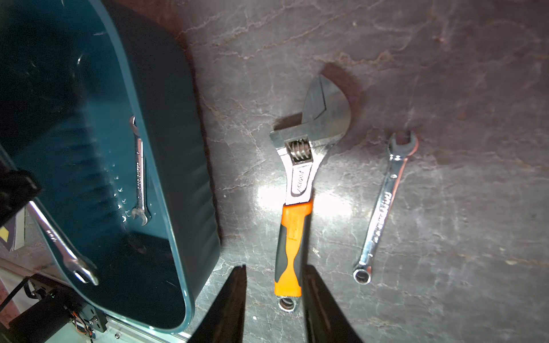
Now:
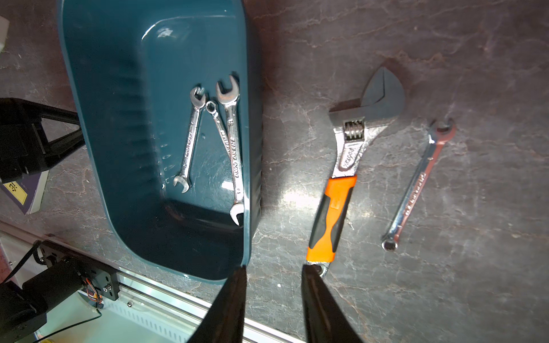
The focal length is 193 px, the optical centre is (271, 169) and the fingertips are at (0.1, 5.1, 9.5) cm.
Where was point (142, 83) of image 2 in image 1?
[83, 115]
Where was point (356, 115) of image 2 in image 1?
[298, 133]
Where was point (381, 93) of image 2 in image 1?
[322, 106]
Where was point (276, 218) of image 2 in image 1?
[239, 248]
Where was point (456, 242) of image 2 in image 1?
[439, 271]
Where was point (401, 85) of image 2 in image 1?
[343, 94]
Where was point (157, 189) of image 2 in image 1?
[118, 223]
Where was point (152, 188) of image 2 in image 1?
[111, 223]
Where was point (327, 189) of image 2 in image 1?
[282, 217]
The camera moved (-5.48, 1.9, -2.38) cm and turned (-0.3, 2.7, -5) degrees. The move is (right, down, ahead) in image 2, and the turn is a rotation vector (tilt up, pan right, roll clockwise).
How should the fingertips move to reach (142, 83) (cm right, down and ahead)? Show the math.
Match in image 1: (83, 115)
Lens distortion: small
Corrected for the turn = (83, 115) rotated by (0.3, -2.7, 5) degrees = (70, 94)
Parallax in x = 70 - 142 = -72 px
Pixels from centre = 70 - 271 = -201 px
Depth = (focal length * move right - pixels from centre * move ahead) / parallax = (193 * (-5.48) - (-201) * (-2.38)) / (-72) = (-1057.64 - 478.38) / (-72) = -1536.02 / (-72) = 21.3 cm
Right of the camera ~ -14.3 cm
Down from the camera ~ -8.9 cm
Offset = (right, down, depth) - fingertips = (-14.3, -8.9, 21.3) - (0.1, 5.1, 9.5) = (-14.4, -14.0, 11.8) cm
Between the fingers? no
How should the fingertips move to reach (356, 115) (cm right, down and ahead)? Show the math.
Match in image 1: (298, 133)
Lens distortion: small
Corrected for the turn = (298, 133) rotated by (0.3, -2.7, 5) degrees = (292, 134)
Parallax in x = 292 - 356 = -64 px
Pixels from centre = 292 - 271 = 21 px
Depth = (focal length * move right - pixels from centre * move ahead) / parallax = (193 * (-5.48) - 21 * (-2.38)) / (-64) = (-1057.64 - (-49.98)) / (-64) = -1007.66 / (-64) = 15.7 cm
Right of the camera ~ 7.0 cm
Down from the camera ~ -4.1 cm
Offset = (right, down, depth) - fingertips = (7.0, -4.1, 15.7) - (0.1, 5.1, 9.5) = (6.9, -9.2, 6.2) cm
Between the fingers? no
